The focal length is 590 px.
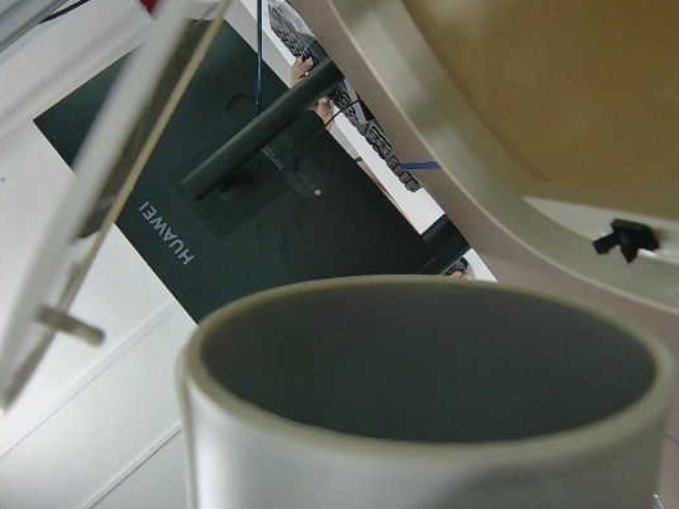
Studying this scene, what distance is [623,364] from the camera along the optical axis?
12.7 cm

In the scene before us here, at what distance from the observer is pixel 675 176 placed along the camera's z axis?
0.448ft

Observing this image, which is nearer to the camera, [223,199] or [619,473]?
[619,473]

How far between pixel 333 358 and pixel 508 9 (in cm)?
11.2

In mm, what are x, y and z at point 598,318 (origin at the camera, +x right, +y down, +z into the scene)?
(57, 14, 130)

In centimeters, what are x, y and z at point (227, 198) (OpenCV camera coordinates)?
(-15.5, -7.9, 82.9)

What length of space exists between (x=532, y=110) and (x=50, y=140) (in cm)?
82.9

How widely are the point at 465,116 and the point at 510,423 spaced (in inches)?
3.61

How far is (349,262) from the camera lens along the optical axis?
821mm

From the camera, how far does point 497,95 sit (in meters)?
0.178

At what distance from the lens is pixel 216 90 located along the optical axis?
86.5cm

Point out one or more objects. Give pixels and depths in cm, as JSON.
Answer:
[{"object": "black laptop", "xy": [267, 241], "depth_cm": 81.9}]

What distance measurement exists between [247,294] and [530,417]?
2.261ft

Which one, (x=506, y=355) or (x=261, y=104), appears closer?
(x=506, y=355)

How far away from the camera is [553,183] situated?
0.170 metres

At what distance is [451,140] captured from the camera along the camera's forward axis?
0.181 meters

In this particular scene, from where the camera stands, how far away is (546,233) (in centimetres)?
16.9

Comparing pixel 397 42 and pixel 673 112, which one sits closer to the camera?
pixel 673 112
